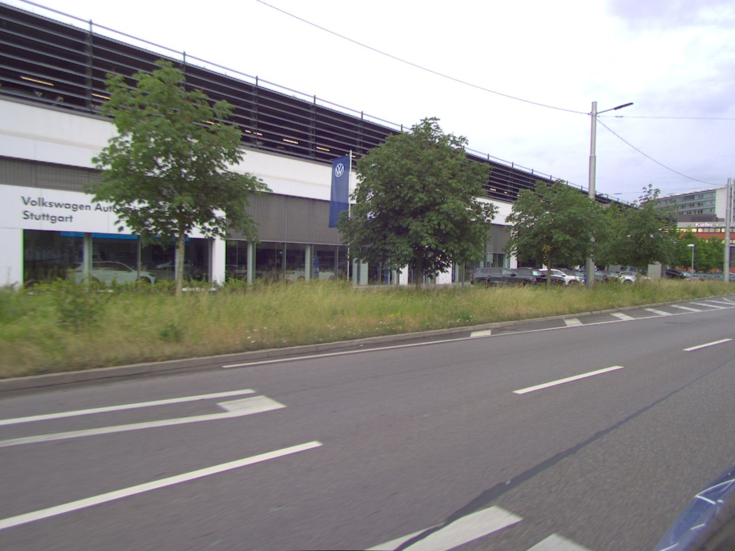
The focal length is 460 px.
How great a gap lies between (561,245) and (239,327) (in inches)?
844

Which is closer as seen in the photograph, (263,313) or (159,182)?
(263,313)

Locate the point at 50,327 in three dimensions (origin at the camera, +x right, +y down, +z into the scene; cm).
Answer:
(-512, 80, 711)

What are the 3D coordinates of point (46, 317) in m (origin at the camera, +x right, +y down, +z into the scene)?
(-5.41, 0.68, 7.42)

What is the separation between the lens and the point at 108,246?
129ft

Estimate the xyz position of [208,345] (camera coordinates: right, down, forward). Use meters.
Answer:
(-2.75, 1.17, 7.79)

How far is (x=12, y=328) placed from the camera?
273 inches

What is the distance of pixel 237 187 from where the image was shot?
41.9 ft

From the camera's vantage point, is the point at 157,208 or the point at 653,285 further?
the point at 653,285

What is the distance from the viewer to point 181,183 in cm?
1423

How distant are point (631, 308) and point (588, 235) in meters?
4.01

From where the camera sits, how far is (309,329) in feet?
32.1

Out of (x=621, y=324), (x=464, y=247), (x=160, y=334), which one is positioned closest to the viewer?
(x=160, y=334)

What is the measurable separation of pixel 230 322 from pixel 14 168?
57.9 ft

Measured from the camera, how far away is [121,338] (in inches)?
295

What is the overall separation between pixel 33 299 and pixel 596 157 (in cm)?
2903

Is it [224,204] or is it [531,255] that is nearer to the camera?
[224,204]

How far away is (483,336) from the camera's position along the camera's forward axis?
11019 millimetres

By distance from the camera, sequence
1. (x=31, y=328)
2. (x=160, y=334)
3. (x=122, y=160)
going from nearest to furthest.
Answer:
(x=31, y=328), (x=160, y=334), (x=122, y=160)

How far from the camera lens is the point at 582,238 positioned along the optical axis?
76.5 ft

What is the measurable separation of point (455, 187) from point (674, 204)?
21.1 meters

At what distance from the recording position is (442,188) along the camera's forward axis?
57.9ft

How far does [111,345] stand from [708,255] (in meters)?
93.5
